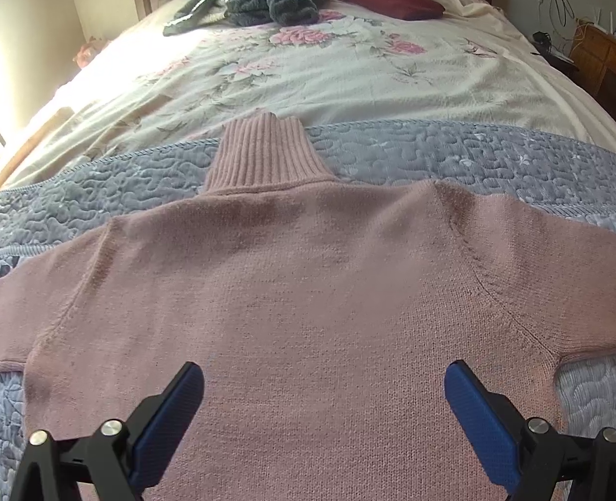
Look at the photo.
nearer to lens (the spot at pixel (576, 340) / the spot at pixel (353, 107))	The spot at pixel (576, 340).
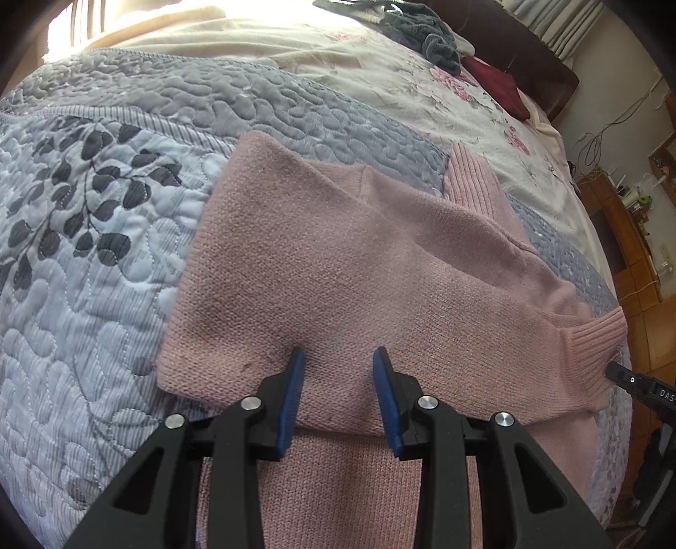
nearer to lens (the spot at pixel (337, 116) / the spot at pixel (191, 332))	The spot at pixel (191, 332).
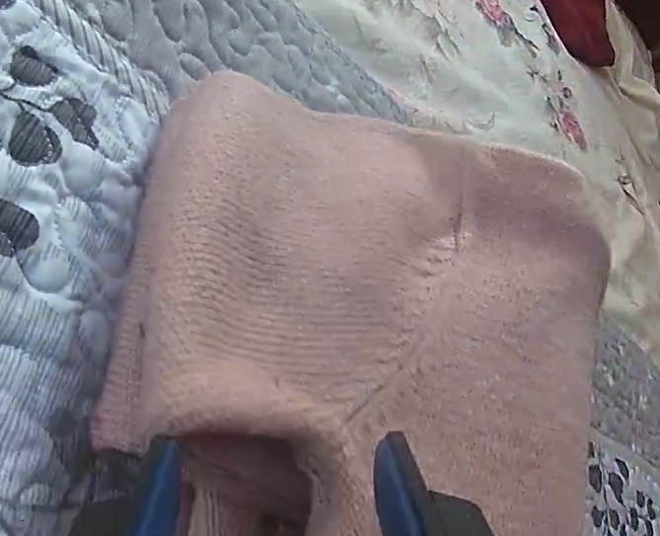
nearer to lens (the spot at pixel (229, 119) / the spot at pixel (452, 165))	The spot at pixel (229, 119).
